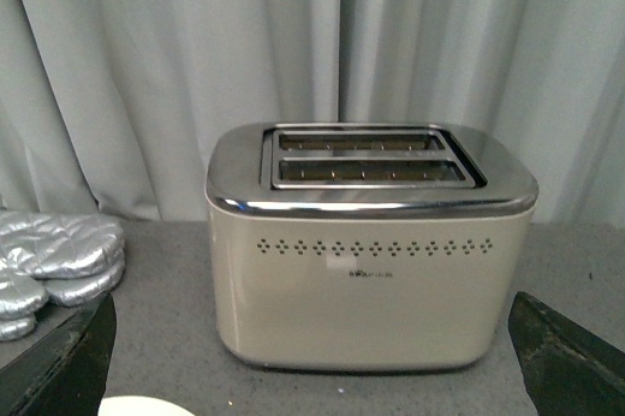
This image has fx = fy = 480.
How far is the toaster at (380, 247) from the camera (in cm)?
35.9
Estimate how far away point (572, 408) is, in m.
0.08
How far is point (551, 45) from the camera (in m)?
0.54
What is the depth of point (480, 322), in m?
0.39
